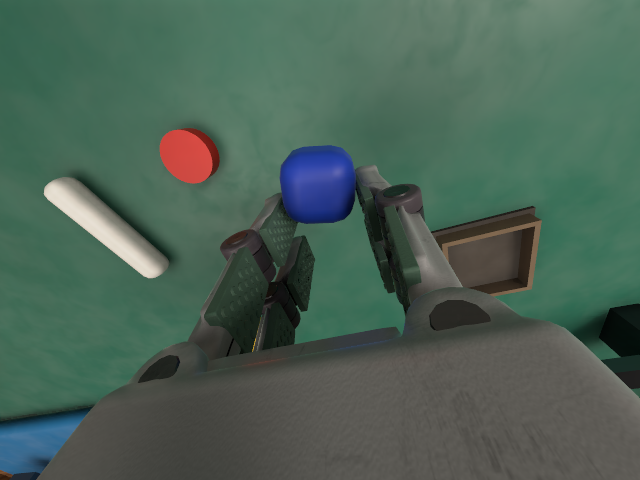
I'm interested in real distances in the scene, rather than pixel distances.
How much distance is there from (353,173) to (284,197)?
0.032m

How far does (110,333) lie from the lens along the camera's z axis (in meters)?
0.368

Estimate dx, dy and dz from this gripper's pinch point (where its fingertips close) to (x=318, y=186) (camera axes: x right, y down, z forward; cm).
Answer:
(-0.7, -1.9, -3.0)

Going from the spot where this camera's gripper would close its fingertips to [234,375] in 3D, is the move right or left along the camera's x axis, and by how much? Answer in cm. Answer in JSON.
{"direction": "left", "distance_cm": 2.0}

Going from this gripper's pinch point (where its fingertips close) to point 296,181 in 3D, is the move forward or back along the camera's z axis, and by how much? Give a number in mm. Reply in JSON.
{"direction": "back", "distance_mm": 30}

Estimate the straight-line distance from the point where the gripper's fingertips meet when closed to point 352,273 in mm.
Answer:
170

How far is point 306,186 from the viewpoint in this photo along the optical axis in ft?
0.327

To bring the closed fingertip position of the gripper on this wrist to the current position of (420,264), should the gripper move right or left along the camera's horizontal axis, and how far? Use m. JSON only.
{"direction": "right", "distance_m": 0.016}

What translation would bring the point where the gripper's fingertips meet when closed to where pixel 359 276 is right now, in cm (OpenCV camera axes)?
(4.2, 4.8, 16.3)

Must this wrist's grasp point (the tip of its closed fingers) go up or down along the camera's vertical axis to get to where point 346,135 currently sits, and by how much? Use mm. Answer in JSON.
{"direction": "up", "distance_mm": 90}

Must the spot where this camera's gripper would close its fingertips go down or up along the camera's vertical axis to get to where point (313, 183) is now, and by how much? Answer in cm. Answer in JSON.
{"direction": "up", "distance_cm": 2.0}

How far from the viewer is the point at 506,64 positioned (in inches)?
7.14

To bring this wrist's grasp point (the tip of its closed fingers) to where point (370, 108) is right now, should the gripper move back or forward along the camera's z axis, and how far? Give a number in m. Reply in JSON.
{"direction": "forward", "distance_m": 0.071}

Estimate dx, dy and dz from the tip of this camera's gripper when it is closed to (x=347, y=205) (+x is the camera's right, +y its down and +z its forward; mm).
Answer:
(6, -12, -23)

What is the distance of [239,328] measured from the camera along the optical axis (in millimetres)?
67

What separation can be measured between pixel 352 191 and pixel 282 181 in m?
0.031

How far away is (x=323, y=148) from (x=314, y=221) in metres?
0.033

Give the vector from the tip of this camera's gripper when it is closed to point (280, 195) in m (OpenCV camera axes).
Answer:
(-0.028, -0.021, 0.001)

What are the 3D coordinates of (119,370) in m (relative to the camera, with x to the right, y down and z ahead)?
(-0.356, 0.232, 0.420)

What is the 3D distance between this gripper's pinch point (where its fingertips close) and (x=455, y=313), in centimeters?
9.4
